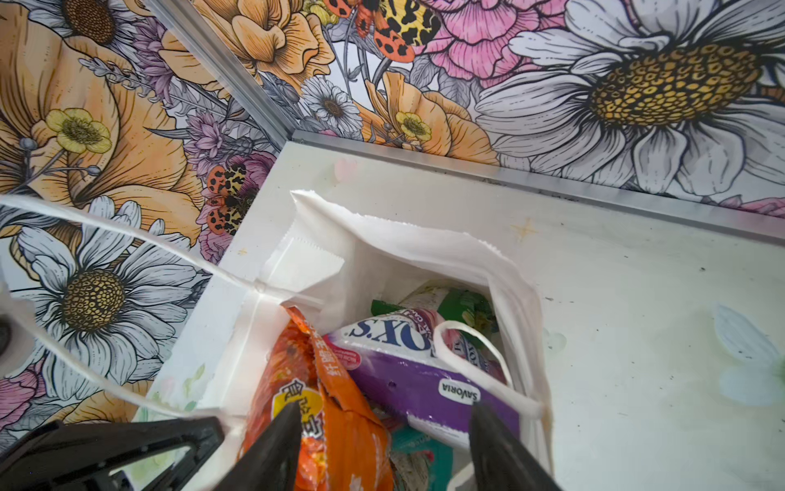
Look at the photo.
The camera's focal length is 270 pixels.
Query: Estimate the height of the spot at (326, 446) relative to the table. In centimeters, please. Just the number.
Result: 25.9
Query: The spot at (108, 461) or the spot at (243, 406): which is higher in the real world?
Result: spot at (108, 461)
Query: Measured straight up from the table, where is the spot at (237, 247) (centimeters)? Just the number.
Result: 0.0
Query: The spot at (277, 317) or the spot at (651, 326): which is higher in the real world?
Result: spot at (277, 317)
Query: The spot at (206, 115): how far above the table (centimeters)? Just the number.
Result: 12.8
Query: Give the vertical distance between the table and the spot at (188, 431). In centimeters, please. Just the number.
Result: 25.6
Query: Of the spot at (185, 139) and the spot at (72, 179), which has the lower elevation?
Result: spot at (185, 139)
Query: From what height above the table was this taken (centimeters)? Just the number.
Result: 37.6
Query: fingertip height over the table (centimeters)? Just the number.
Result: 27.8
